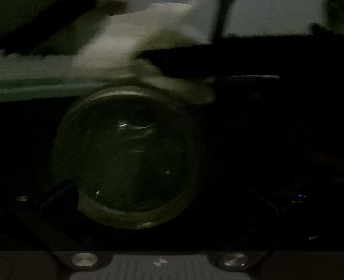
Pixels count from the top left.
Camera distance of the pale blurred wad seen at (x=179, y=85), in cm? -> 16.6
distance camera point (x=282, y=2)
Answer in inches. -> 42.9
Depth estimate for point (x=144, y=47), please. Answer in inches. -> 6.4
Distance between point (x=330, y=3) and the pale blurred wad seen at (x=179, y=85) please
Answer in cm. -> 14.7
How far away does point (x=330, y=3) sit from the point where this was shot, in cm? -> 15.8
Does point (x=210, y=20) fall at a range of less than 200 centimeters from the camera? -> Yes
